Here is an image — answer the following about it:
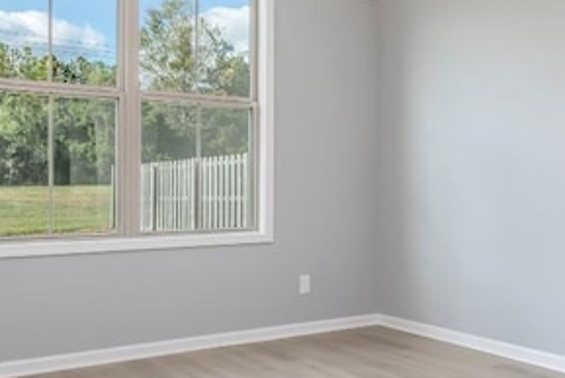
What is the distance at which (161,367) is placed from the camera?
4.25 metres

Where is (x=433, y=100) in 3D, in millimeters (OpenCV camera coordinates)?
(1077, -625, 4907)

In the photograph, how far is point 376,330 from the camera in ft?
17.0

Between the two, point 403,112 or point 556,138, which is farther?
point 403,112

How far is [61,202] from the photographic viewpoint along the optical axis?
4.32 m

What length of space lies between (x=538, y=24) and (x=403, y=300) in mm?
2213

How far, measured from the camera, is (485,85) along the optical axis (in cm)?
449

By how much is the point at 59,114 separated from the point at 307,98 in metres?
1.71

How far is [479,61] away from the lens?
4531 mm

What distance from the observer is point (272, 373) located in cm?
406

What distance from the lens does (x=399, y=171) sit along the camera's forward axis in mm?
5210

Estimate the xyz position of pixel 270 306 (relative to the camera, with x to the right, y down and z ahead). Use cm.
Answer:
(-7, 83, 497)

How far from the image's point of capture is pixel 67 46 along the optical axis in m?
4.34

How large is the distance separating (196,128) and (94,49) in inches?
31.8

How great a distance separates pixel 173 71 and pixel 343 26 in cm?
138

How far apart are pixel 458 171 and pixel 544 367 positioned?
4.59 feet

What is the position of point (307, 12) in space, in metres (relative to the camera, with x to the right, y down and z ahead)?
(0.20, -1.28, 5.12)

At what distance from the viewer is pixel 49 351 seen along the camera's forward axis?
166 inches

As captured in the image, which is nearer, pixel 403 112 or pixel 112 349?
pixel 112 349

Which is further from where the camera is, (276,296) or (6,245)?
(276,296)

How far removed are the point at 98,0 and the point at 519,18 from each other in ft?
8.53
